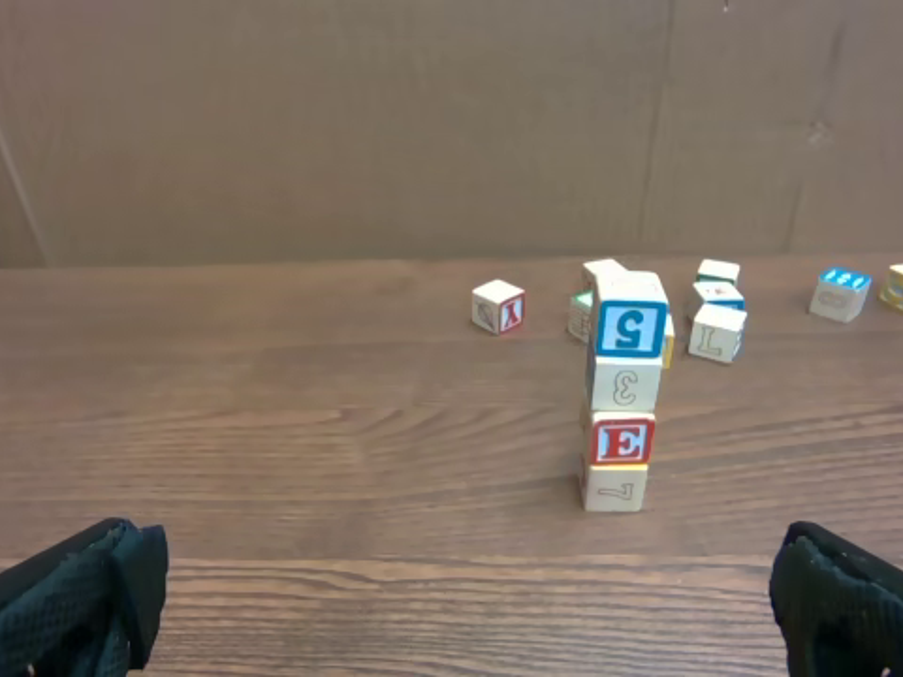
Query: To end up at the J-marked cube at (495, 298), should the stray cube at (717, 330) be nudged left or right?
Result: Left.
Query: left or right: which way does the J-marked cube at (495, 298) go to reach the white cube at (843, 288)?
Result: Right.
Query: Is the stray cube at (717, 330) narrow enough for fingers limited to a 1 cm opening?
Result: No.
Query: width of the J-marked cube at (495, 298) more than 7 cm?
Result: No.
